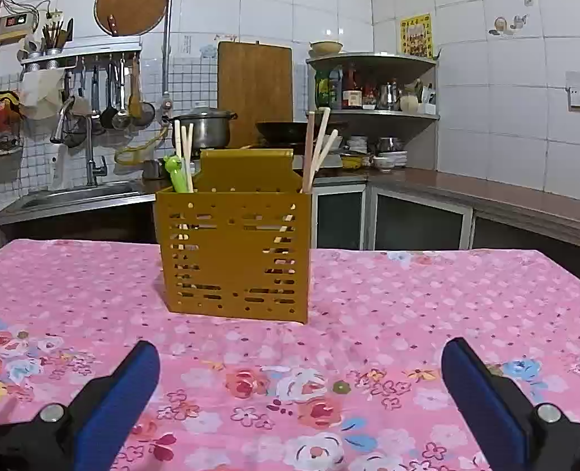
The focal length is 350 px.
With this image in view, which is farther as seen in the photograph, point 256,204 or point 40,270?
point 40,270

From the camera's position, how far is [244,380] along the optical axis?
0.25 meters

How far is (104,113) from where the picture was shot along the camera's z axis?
1.28 meters

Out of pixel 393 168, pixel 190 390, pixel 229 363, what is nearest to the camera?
pixel 190 390

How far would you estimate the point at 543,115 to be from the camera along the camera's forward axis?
1.17m

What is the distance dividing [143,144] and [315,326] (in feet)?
4.82

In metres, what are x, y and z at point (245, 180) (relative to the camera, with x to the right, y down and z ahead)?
(-0.050, -0.061, 0.381)

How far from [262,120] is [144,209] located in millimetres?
903

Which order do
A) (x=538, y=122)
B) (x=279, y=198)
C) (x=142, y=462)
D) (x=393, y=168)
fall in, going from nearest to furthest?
(x=142, y=462)
(x=279, y=198)
(x=538, y=122)
(x=393, y=168)

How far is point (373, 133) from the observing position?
1961 mm

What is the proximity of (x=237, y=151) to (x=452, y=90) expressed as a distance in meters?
1.67

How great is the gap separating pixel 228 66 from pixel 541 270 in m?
1.65

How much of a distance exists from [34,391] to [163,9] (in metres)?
1.73

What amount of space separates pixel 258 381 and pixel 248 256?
0.400 ft

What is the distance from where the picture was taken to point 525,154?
4.260ft

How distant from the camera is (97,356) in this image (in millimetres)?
261

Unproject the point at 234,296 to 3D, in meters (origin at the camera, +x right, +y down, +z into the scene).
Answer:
(-0.056, 0.061, 0.339)

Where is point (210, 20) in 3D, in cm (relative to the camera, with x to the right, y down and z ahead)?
(-41.9, -110.8, 149.7)

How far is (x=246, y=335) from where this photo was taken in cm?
30.8

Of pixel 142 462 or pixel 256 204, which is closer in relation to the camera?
pixel 142 462

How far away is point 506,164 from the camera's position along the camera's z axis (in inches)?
55.30

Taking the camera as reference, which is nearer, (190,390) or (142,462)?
(142,462)

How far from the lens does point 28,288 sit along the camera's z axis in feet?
1.21
